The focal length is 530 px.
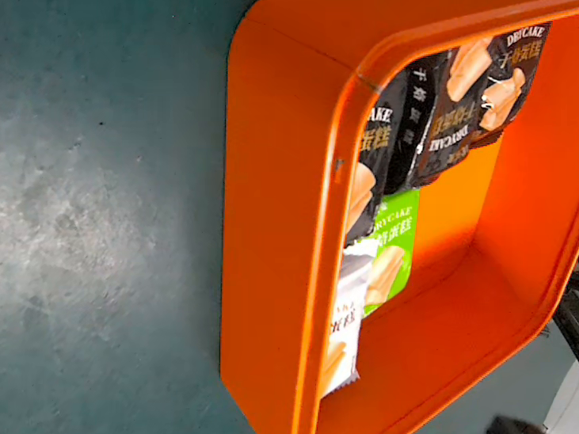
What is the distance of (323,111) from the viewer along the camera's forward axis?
133mm

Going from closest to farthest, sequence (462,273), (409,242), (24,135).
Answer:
(24,135), (409,242), (462,273)

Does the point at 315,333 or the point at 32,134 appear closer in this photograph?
the point at 32,134

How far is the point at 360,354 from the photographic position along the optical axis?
28.4 cm

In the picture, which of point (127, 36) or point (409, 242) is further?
point (409, 242)

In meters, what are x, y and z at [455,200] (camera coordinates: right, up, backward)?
(0.088, 0.010, -0.298)

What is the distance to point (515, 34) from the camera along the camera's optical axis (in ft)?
0.696

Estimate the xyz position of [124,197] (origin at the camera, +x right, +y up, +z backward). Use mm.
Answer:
(-54, 6, -169)

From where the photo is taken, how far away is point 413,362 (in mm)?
287

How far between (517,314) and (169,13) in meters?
0.254

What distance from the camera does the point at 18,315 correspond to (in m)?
0.167

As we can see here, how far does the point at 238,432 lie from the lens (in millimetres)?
283

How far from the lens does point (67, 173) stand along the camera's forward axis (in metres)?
0.153

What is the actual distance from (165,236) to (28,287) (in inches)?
1.85

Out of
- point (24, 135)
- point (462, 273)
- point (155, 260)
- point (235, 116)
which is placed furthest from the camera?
point (462, 273)

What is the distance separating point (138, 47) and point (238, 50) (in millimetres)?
31

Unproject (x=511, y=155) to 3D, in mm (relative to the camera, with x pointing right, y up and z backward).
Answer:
(117, 32, -294)

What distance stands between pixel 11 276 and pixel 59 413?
0.066m

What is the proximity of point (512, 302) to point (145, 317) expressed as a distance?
0.215 metres

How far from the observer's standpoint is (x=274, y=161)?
157 mm

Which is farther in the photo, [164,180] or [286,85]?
[164,180]

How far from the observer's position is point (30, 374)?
18.1 centimetres

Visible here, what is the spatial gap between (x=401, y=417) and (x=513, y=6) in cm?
17.8
